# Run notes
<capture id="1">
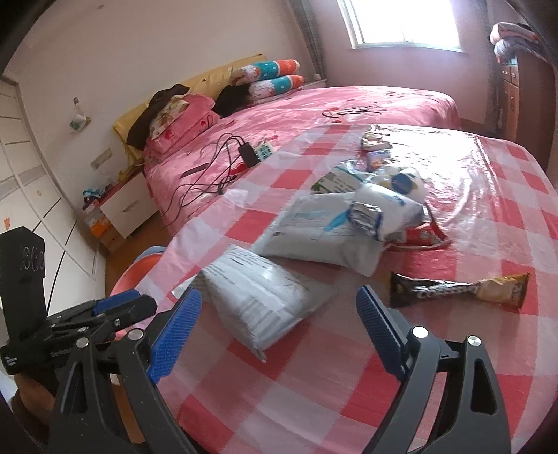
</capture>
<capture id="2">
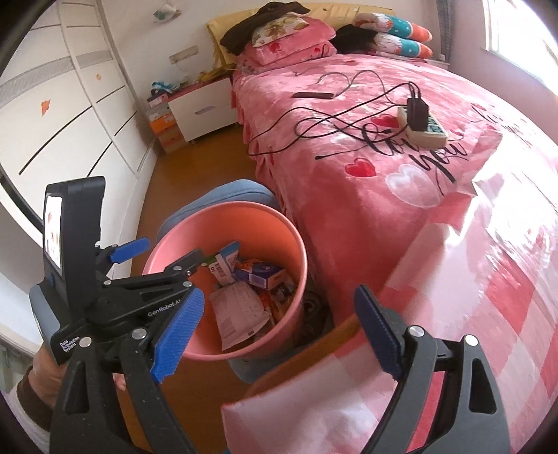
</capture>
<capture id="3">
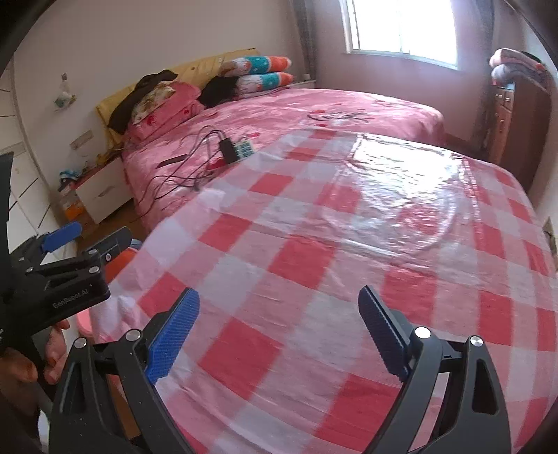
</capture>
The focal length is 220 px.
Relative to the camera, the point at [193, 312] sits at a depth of 0.102 m.
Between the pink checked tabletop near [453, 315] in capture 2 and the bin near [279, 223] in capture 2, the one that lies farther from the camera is the bin.
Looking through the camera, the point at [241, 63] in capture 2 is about 1.197 m away.
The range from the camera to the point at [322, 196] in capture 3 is 0.289 m.
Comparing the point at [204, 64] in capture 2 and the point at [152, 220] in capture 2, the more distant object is the point at [204, 64] in capture 2.
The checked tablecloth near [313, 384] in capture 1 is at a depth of 0.125 m.
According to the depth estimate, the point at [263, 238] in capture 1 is 0.259 m from the camera.
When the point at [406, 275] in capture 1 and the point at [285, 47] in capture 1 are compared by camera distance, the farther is the point at [285, 47] in capture 1.
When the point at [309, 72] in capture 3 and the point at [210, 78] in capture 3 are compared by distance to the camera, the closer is the point at [210, 78] in capture 3.
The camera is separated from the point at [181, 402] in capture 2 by 0.544 m.
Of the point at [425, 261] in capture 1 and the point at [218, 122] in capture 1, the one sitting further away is the point at [218, 122] in capture 1.
